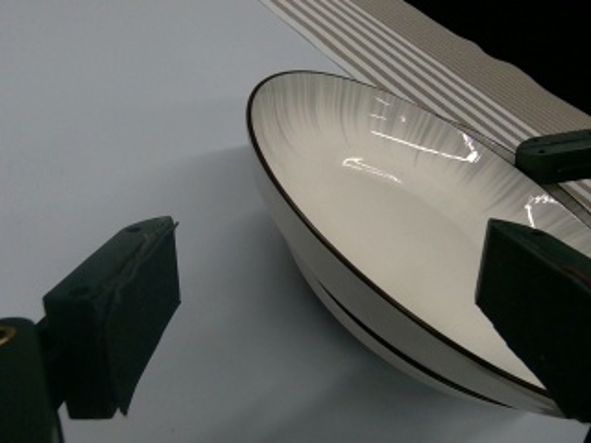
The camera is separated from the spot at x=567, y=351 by 6.9 cm.
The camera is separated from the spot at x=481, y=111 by 38.4 cm.
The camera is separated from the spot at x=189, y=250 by 17.6 cm.
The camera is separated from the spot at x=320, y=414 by 14.6 cm.
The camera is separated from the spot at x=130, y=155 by 20.4 cm.
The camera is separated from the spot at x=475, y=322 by 18.6 cm.
